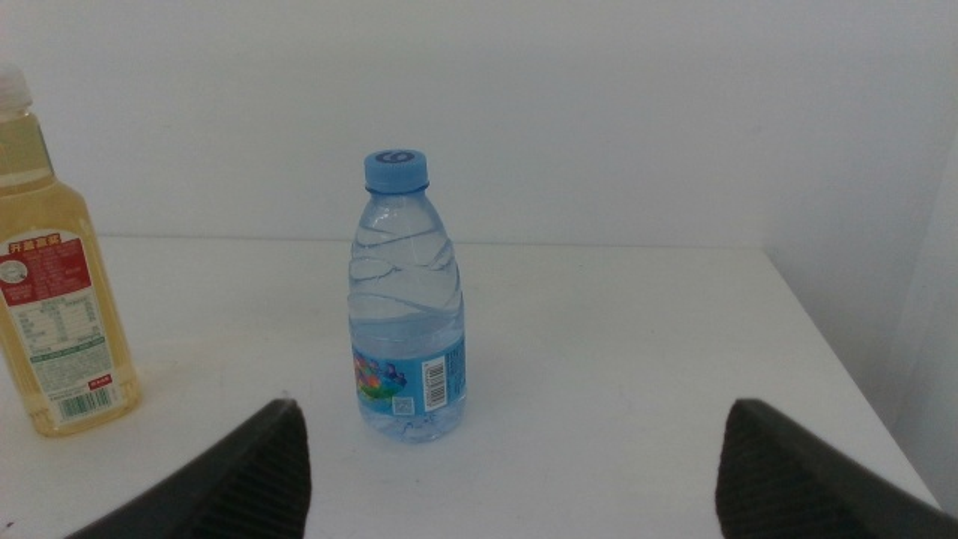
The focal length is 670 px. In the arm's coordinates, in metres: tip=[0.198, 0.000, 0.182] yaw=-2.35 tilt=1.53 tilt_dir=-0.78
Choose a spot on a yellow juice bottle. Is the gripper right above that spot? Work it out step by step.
Yellow juice bottle: at (62, 330)
Where the gripper would land: below the picture
Gap right in the picture ~ -0.240 m
Gap up in the picture ~ 0.233 m
Picture right, in the arm's axes = (cos(yaw), sin(yaw)) = (cos(-2.35), sin(-2.35)) = (-0.703, -0.711)
Picture up, in the arm's axes = (-sin(yaw), cos(yaw)) = (0.711, -0.703)
Move = gap right * picture right + gap up * picture up = -0.240 * (-0.703, -0.711) + 0.233 * (0.711, -0.703) = (0.334, 0.007) m
Goal = tip + move = (0.198, 0.000) + (0.334, 0.007) = (0.532, 0.007) m
Length of the move = sqrt(0.334**2 + 0.007**2) = 0.334 m
Lined up (within 0.02 m)? 0.334 >= 0.02, so no
